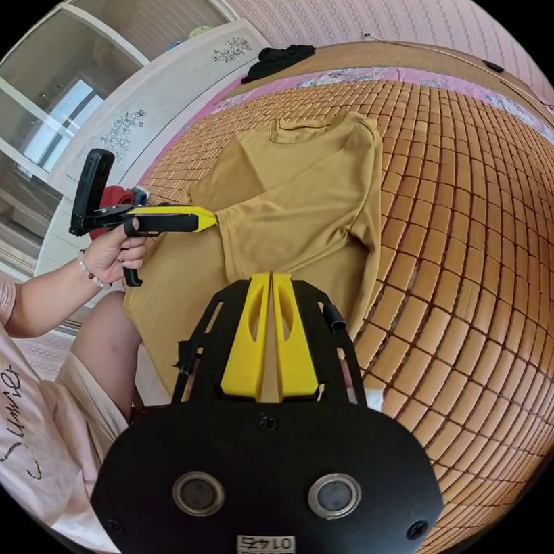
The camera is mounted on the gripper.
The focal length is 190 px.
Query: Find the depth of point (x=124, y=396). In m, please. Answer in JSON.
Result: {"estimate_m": 0.289}
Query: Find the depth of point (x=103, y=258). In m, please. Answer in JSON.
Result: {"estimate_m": 0.186}
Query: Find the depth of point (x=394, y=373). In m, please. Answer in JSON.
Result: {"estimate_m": 0.125}
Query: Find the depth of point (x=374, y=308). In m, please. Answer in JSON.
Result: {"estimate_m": 0.152}
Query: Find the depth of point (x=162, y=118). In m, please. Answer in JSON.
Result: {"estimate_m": 0.699}
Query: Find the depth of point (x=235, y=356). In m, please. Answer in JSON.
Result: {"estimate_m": 0.068}
